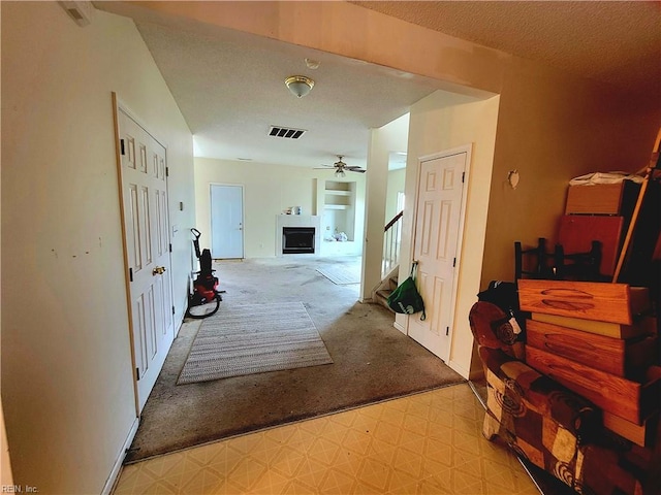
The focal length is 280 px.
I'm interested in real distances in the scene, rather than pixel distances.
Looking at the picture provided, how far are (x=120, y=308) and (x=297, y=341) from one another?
69.6 inches

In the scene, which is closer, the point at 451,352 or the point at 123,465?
the point at 123,465

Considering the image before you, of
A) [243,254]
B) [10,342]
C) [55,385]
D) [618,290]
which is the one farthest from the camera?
[243,254]

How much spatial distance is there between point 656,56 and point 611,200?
975mm

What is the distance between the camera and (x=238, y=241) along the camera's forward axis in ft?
24.6

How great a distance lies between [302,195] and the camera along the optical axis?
808cm

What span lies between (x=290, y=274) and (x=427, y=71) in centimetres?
477

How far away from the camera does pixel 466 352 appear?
244cm

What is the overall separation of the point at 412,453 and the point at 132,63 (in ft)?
9.76

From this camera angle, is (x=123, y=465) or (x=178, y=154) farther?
(x=178, y=154)

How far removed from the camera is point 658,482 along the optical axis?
99 cm

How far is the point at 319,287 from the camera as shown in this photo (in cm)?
513

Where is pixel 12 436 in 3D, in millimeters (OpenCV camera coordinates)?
(-927, 553, 819)

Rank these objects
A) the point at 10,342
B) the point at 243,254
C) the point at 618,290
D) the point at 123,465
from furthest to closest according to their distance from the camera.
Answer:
the point at 243,254, the point at 123,465, the point at 618,290, the point at 10,342

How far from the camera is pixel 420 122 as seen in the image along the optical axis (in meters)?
2.97

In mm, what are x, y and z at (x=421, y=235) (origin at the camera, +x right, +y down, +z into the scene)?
(976, -127, 2996)

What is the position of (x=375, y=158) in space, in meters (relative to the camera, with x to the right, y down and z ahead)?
(0.66, -1.31, 4.11)

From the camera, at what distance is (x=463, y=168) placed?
2432mm

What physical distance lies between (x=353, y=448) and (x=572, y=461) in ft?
3.53

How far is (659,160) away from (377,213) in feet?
9.46

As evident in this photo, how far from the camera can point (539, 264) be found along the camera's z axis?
2375 mm

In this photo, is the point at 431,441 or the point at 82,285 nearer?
the point at 82,285

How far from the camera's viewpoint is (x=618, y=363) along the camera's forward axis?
123 centimetres
